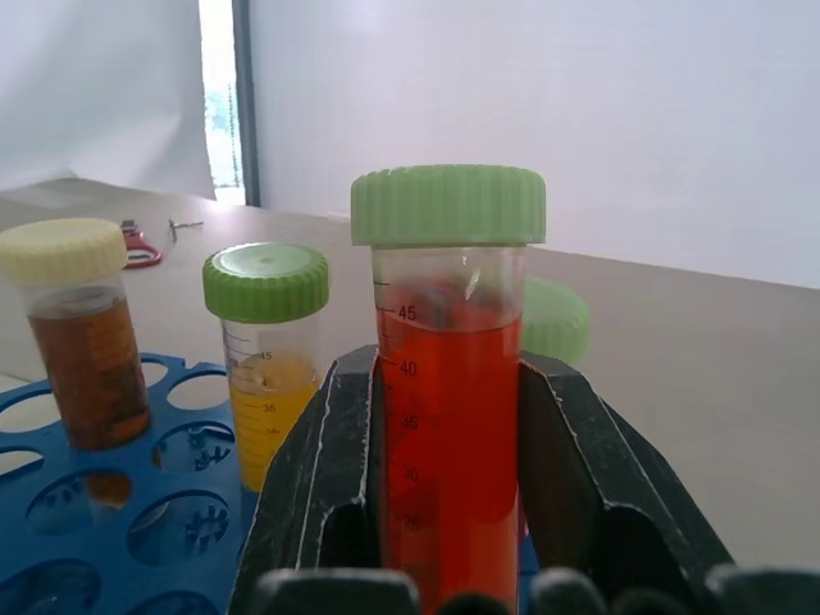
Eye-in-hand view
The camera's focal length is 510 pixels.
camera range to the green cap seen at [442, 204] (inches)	3
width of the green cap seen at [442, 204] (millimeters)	11
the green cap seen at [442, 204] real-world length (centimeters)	3
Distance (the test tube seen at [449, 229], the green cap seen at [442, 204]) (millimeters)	4
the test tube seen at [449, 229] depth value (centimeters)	7
